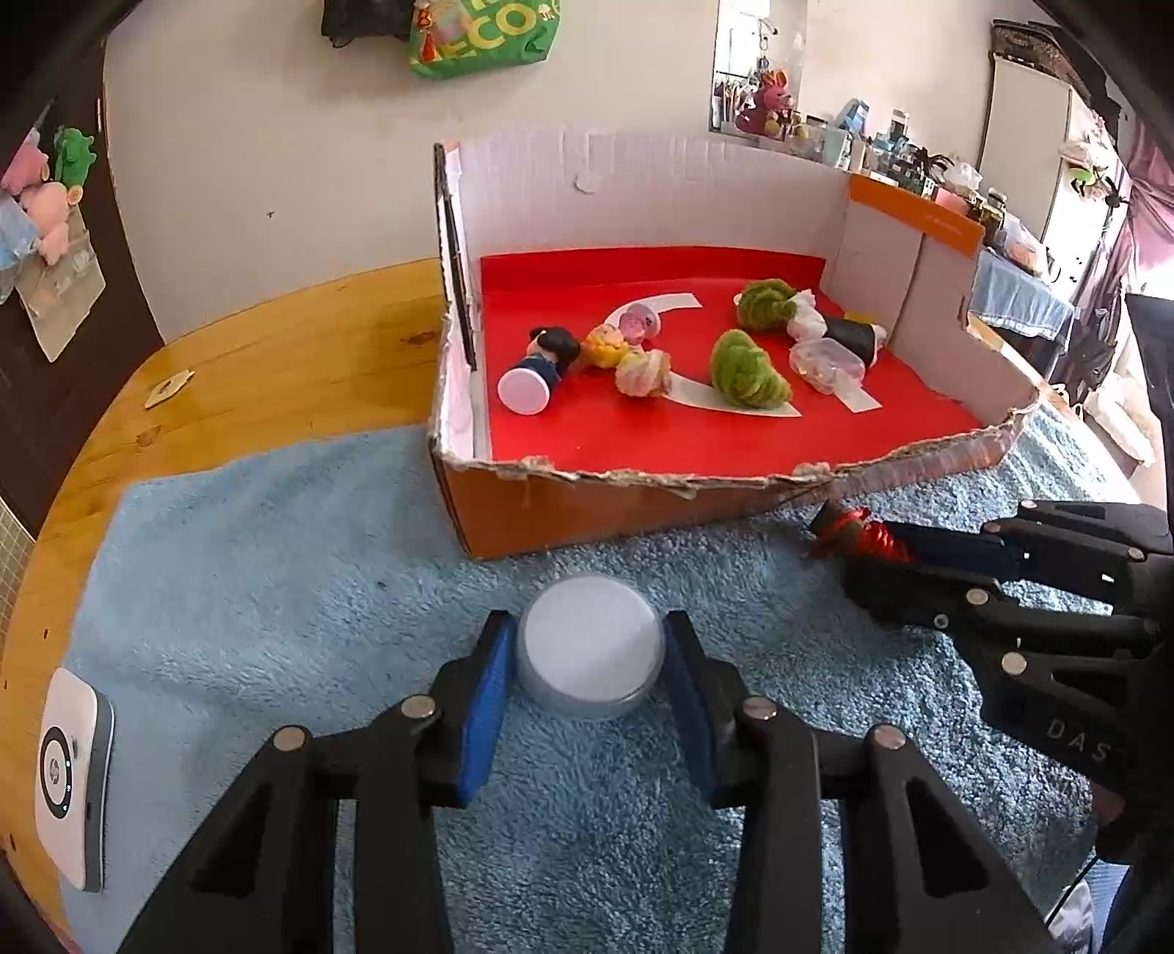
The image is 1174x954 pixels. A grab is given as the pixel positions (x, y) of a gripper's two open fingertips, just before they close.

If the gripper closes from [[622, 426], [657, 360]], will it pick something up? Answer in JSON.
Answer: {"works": true}

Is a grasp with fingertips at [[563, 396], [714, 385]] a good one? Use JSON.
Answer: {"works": false, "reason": "blocked"}

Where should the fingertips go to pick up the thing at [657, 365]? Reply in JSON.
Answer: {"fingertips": [[607, 380], [678, 402]]}

